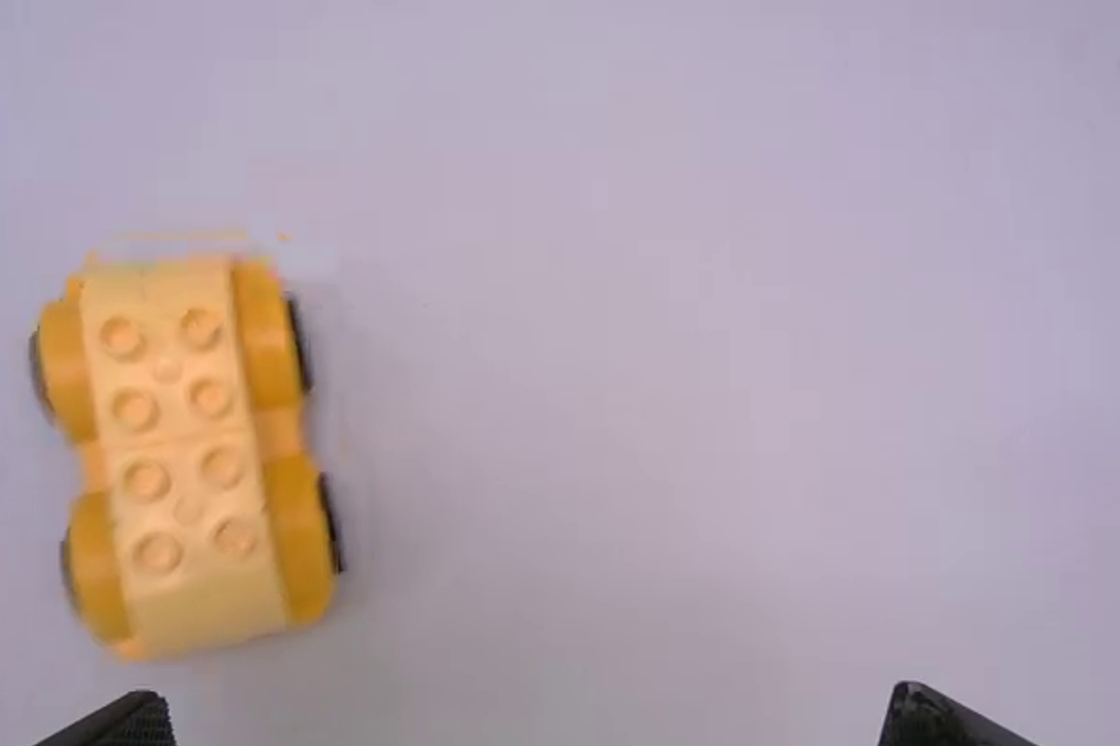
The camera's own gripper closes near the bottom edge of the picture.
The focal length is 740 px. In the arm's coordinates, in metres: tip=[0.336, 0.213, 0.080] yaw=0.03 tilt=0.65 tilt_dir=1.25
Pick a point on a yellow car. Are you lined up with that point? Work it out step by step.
Yellow car: pixel (170, 367)
Spot straight below the gripper: (420, 647)
Offset right in the picture ≈ -0.061 m
Offset up in the picture ≈ 0.066 m
Picture right, in the arm's axes = (cos(yaw), sin(yaw)) = (cos(0.03), sin(0.03)) = (1.000, 0.030)
Picture up, in the arm's axes = (-sin(yaw), cos(yaw)) = (-0.030, 1.000)
Move = offset right · picture right + offset up · picture up = -0.061 · (1.000, 0.030) + 0.066 · (-0.030, 1.000) = (-0.063, 0.064) m
New position = tip + move = (0.336, 0.213) + (-0.063, 0.064) = (0.273, 0.277) m
Distance to move = √((-0.063)² + 0.064²) = 0.090 m
Lined up (within 0.02 m)? 0.090 ≥ 0.02, so no
